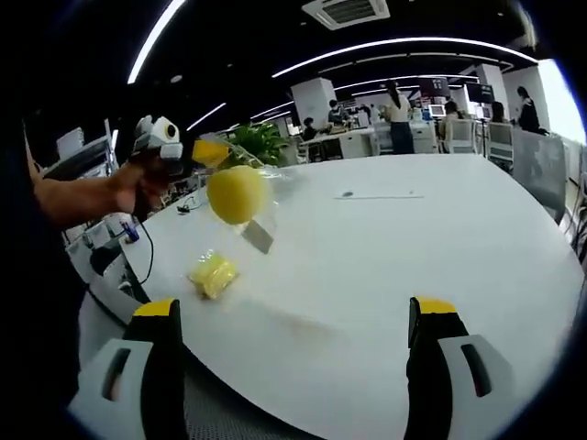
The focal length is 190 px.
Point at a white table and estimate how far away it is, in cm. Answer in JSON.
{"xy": [404, 247], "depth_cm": 32.3}
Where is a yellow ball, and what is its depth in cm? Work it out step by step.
Location: (235, 194)
Edge pixels: (238, 165), (238, 225)
Apparent span = 225 - 165 = 60 px
Real span: about 7.6 cm
Depth = focal length * real span / apparent span = 190 * 7.6 / 60 = 24.1 cm
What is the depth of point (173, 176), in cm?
24.7
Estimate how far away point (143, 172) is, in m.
0.23
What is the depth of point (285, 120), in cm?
564.9
